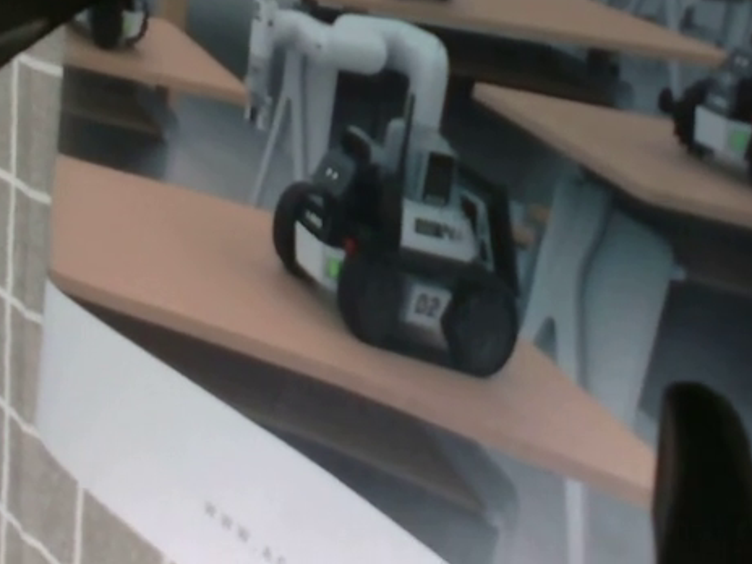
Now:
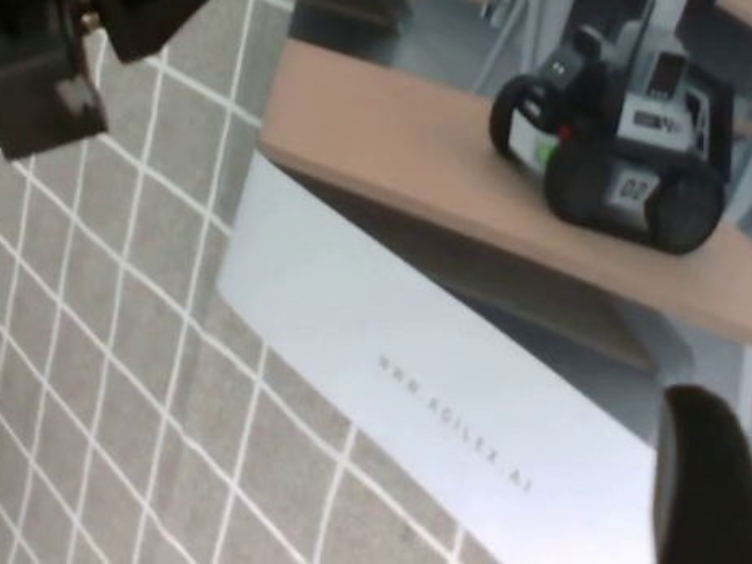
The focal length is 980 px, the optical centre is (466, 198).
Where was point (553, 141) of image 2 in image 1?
[340, 255]
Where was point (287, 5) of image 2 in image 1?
[51, 118]
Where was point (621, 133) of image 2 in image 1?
[405, 244]
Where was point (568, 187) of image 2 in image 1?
[361, 305]
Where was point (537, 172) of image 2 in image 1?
[329, 290]
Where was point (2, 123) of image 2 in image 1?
moved
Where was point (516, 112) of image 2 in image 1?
[297, 224]
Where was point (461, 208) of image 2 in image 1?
[261, 333]
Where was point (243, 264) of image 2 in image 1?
[55, 408]
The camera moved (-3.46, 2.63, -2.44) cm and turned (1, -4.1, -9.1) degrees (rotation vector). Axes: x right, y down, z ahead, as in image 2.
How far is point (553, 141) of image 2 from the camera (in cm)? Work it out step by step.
Same point in image 1: (340, 255)
Lens distortion: small
Without the rotation = (340, 255) rotated by (-1, 4.1, 9.1) degrees = (402, 257)
Disparity in x = 402 - 553 = -151 px
Pixels from centre = 402 - 466 = -64 px
Depth = (focal length * move right - pixels from centre * move ahead) / disparity = (980 * (-3.46) - (-64) * (-2.44)) / (-151) = (-3390.8 - 156.16) / (-151) = -3546.96 / (-151) = 23.5 cm
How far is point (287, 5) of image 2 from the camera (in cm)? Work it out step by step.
Same point in image 1: (51, 118)
Lens distortion: small
Without the rotation = (51, 118) rotated by (-1, 4.1, 9.1) degrees = (148, 80)
Disparity in x = 148 - 287 = -139 px
Pixels from centre = 148 - 466 = -318 px
Depth = (focal length * move right - pixels from centre * move ahead) / disparity = (980 * (-3.46) - (-318) * (-2.44)) / (-139) = (-3390.8 - 775.92) / (-139) = -4166.72 / (-139) = 30.0 cm
